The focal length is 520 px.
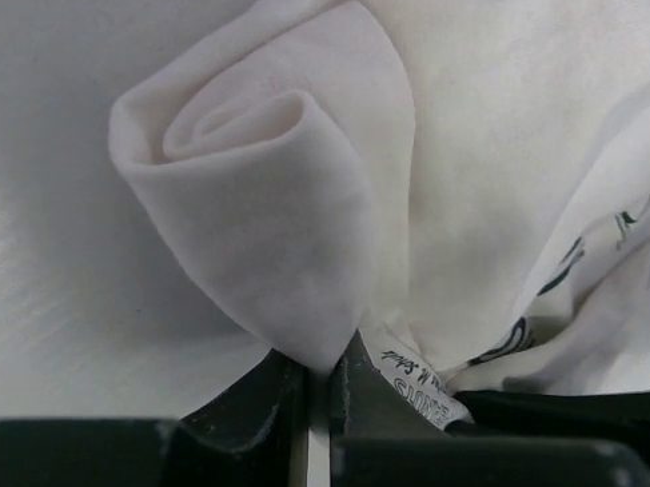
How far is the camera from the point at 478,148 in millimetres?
132

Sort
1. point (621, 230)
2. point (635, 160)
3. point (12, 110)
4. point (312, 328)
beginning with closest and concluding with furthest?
point (12, 110), point (312, 328), point (635, 160), point (621, 230)

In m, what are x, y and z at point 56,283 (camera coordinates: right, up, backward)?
(-0.055, -0.008, -0.109)

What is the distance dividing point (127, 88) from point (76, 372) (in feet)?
0.224

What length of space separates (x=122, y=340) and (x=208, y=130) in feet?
0.187

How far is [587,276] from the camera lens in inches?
8.10

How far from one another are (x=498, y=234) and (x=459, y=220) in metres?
0.014

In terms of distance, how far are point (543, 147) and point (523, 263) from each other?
0.120 ft

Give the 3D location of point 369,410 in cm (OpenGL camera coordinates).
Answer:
(0.7, -2.7, -8.2)

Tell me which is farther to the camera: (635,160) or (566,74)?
(635,160)

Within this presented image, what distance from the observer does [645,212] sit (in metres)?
0.198

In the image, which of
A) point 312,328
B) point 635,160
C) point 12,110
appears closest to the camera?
point 12,110

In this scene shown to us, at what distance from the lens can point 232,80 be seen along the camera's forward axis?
100 millimetres

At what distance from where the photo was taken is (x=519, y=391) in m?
0.205

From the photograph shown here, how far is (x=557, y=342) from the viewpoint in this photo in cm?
20.5

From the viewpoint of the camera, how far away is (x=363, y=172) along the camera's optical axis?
0.113 m

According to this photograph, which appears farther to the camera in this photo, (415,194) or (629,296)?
(629,296)

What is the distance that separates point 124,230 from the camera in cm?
11.0

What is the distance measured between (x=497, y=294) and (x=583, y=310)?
74mm

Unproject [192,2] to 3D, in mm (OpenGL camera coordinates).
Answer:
(-23, 42, -93)

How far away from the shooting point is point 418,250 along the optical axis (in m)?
0.147

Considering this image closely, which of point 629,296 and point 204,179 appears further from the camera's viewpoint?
point 629,296

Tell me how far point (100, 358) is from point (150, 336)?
0.039 ft
